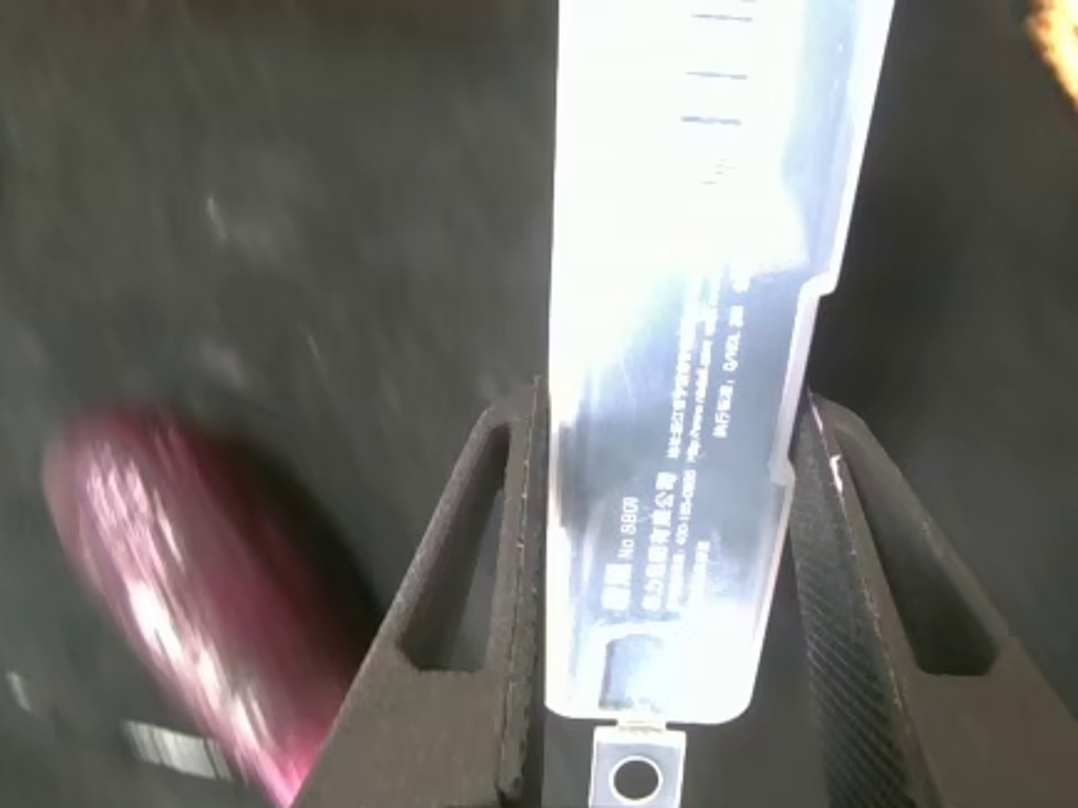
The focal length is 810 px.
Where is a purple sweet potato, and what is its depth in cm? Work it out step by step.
Pixel: (182, 550)
Edges: (138, 649), (289, 535)
Apparent span = sqrt((289 - 138)**2 + (649 - 535)**2) = 189 px
Actual span ~ 4.4 cm
Depth = focal length * actual span / apparent span = 810 * 4.4 / 189 = 18.9 cm
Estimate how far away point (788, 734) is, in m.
0.191
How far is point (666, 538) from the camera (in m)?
0.127
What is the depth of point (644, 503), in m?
0.123
